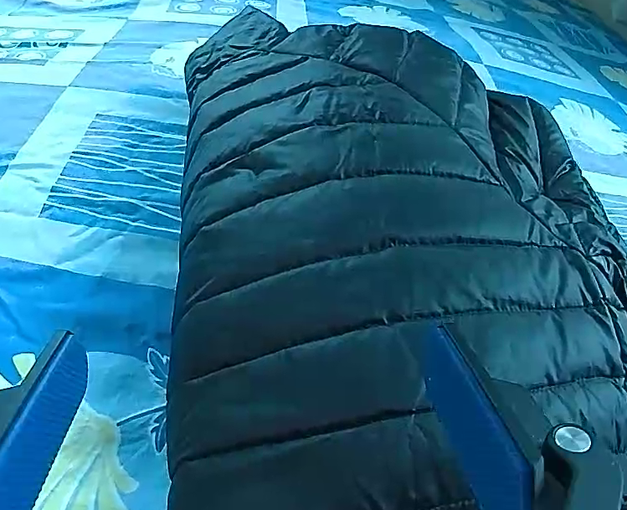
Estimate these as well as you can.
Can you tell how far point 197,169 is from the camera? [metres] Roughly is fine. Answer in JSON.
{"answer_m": 0.27}
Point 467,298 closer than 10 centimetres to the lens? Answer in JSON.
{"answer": false}
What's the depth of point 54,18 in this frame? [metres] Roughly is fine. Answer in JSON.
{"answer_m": 0.52}
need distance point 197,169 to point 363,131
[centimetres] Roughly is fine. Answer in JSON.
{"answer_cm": 9}
